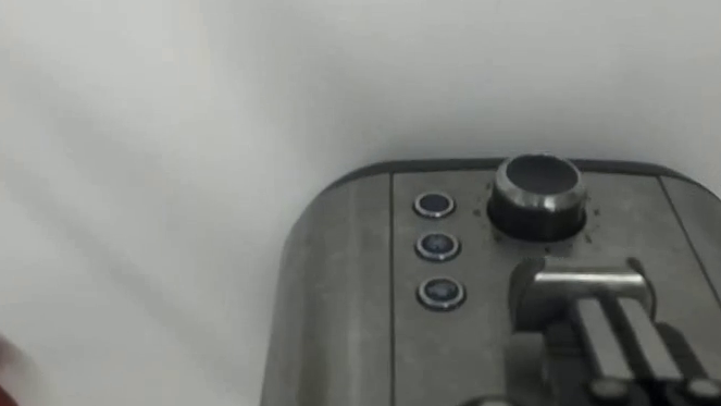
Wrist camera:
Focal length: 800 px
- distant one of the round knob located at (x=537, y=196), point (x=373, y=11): point (x=373, y=11)
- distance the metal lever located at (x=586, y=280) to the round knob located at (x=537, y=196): 3 centimeters
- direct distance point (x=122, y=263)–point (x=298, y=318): 11 centimeters
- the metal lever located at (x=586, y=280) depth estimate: 17 centimeters
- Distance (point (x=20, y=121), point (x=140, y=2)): 6 centimeters
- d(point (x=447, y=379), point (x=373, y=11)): 12 centimeters
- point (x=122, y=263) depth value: 28 centimeters
